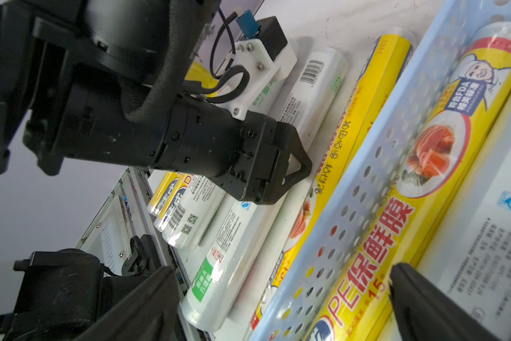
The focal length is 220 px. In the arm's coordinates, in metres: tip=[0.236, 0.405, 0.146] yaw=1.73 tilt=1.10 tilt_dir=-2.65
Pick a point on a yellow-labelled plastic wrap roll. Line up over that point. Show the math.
Yellow-labelled plastic wrap roll: at (355, 311)
Where the gripper would land: (350, 284)
Error right in the picture: about 0.002 m
Error up in the picture: about -0.014 m
Picture right, in the arm's axes = (cos(yaw), sin(yaw)) = (cos(1.73), sin(1.73)) = (-0.159, 0.987)
Picture up, in the arm's axes = (-sin(yaw), cos(yaw)) = (-0.987, -0.159)
Move = error right * picture right + error up * picture up = 0.002 * (-0.159, 0.987) + (-0.014) * (-0.987, -0.159) = (0.013, 0.004) m
Goal = tip + move = (0.236, 0.405) + (0.013, 0.004) = (0.249, 0.409) m
Length of the move = sqrt(0.013^2 + 0.004^2) = 0.014 m
Lined up already (within 0.02 m)? 0.014 < 0.02, so yes
